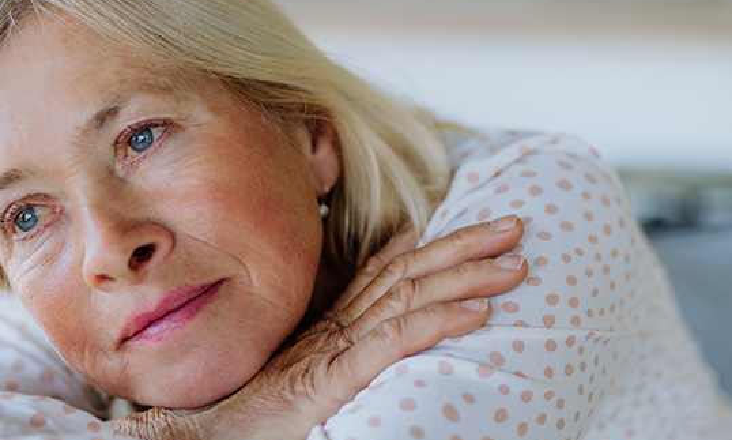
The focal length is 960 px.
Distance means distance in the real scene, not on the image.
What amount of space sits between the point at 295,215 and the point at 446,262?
155mm

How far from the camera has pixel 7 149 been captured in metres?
0.83

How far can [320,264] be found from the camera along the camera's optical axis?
1057 millimetres

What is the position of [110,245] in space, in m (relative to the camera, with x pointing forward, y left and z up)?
(0.77, 0.21, -0.02)

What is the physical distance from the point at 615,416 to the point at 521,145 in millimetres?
293

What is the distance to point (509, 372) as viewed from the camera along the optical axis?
735 mm

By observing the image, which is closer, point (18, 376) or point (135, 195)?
point (135, 195)

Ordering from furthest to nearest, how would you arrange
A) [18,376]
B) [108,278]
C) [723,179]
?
[723,179]
[18,376]
[108,278]

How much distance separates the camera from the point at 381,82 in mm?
1146

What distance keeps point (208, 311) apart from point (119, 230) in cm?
10

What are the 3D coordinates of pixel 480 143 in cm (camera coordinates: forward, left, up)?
(104, -12, 8)

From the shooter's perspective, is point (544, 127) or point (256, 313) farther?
point (544, 127)

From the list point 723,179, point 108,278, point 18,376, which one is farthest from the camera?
point 723,179

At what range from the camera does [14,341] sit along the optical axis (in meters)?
1.03

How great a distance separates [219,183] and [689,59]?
258cm

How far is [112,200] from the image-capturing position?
0.81m

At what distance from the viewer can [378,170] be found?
1005 mm

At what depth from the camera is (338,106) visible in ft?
3.23

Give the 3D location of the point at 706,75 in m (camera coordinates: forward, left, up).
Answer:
(3.08, -1.06, 0.45)

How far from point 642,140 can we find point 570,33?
0.53 meters

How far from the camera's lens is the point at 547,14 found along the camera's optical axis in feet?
9.39

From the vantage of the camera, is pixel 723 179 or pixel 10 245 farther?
pixel 723 179

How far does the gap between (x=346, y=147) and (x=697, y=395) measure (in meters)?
0.48
